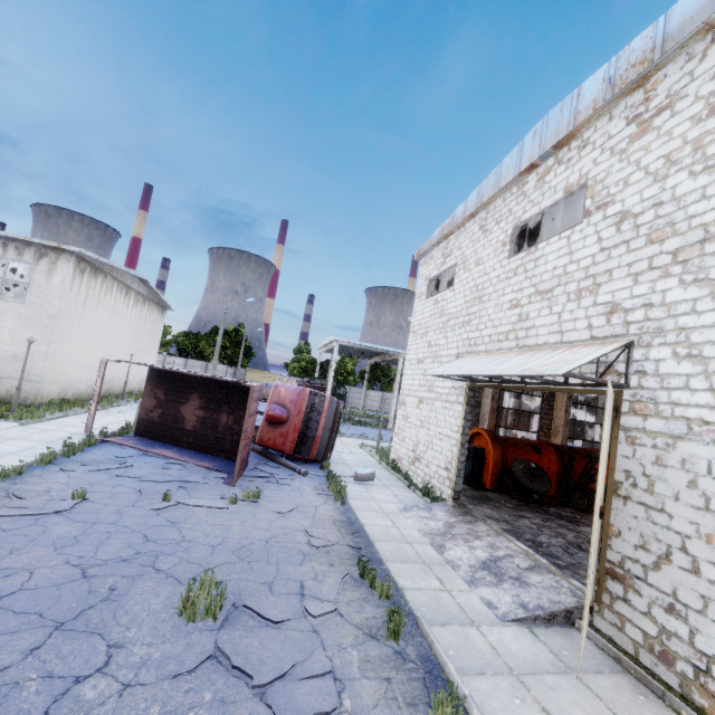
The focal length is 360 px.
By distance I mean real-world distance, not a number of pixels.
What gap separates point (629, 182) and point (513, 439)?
10777 mm

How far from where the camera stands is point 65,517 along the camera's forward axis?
23.9 ft

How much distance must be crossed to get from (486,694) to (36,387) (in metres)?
21.6

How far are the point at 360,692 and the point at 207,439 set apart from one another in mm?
11236

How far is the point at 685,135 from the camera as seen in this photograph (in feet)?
21.7

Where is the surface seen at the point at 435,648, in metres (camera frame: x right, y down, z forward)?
(1.11, 4.17, 5.12)

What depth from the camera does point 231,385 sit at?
13844 mm

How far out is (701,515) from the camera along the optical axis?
534 centimetres

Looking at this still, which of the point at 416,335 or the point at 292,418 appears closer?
the point at 292,418

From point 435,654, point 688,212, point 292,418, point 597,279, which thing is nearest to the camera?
point 435,654

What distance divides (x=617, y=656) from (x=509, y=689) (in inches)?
91.2

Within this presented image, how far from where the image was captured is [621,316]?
7195 millimetres

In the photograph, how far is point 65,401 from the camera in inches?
730

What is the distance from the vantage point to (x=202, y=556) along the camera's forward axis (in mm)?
6691

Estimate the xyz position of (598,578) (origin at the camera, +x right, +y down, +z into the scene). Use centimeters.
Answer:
(449, 412, 667)

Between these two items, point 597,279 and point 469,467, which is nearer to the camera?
point 597,279

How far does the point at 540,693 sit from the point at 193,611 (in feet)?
15.7

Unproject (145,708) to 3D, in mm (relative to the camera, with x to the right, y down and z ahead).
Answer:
(-2163, 3590, 3652)

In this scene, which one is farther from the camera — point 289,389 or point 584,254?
point 289,389

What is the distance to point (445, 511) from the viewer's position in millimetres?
11148

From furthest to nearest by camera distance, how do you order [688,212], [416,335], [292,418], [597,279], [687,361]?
1. [416,335]
2. [292,418]
3. [597,279]
4. [688,212]
5. [687,361]

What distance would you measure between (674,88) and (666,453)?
7003 mm

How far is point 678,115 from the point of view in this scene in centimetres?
681
